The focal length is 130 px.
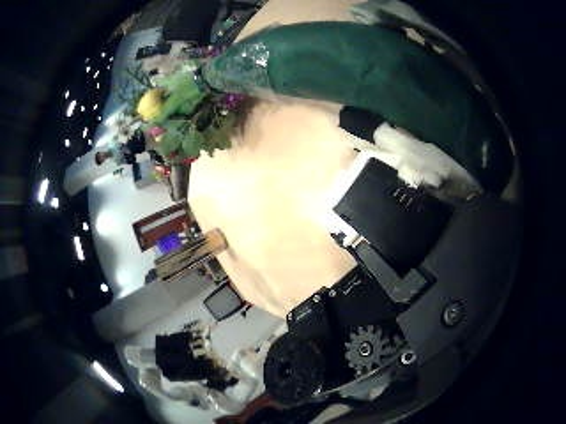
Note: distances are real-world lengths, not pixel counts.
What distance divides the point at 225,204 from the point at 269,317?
90.94 inches

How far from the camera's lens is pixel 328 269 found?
21.4 centimetres

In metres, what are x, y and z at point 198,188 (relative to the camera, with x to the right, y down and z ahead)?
(-0.336, -0.086, 0.511)

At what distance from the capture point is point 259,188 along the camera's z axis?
255mm

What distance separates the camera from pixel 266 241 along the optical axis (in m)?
0.307

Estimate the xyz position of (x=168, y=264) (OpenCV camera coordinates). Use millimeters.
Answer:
(-370, 187, 349)

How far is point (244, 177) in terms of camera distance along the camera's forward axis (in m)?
0.273

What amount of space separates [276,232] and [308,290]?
156 mm

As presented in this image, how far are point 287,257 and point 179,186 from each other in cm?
375.1

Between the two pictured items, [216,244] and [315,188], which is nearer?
[315,188]

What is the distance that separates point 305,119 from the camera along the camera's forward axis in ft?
0.490

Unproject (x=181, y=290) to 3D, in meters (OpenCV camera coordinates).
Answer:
(-1.868, 1.571, 1.938)

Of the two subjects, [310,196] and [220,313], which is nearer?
[310,196]

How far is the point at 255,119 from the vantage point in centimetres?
19.9

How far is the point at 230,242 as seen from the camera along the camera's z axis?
474mm

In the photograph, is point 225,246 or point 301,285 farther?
point 225,246

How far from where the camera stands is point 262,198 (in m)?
0.259

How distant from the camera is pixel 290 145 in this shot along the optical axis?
0.583 ft

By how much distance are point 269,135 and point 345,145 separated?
0.117 meters

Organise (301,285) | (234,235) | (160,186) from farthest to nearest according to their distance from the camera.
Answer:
(160,186)
(234,235)
(301,285)

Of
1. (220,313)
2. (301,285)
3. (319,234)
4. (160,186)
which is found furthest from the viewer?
(160,186)

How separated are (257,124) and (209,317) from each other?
9.057ft

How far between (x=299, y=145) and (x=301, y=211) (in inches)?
3.81
